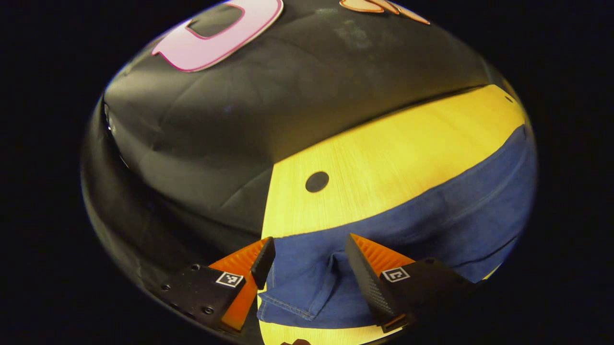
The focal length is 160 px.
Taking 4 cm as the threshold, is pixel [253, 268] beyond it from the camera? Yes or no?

yes

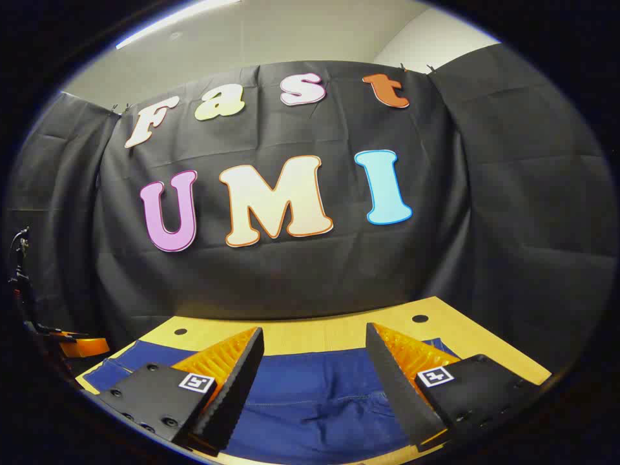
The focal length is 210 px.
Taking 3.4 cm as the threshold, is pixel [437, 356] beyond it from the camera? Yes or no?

yes

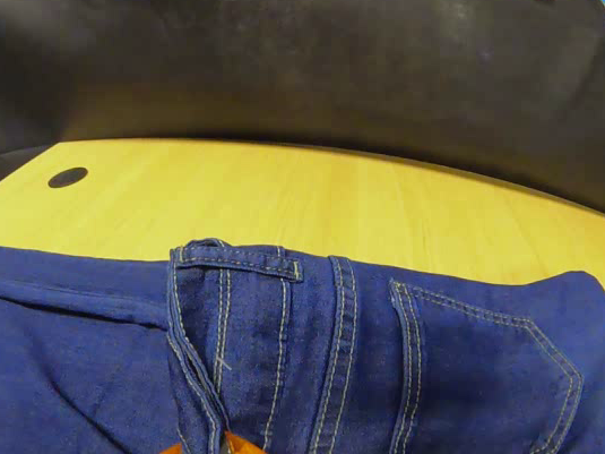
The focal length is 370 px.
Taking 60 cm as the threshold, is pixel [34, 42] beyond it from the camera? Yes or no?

no

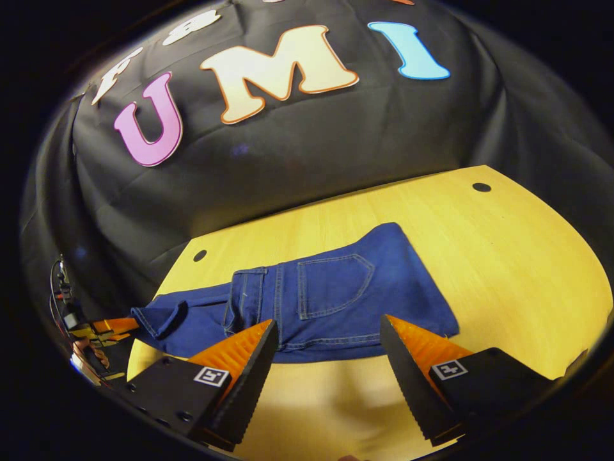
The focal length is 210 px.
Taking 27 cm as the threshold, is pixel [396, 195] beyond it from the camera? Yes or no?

yes

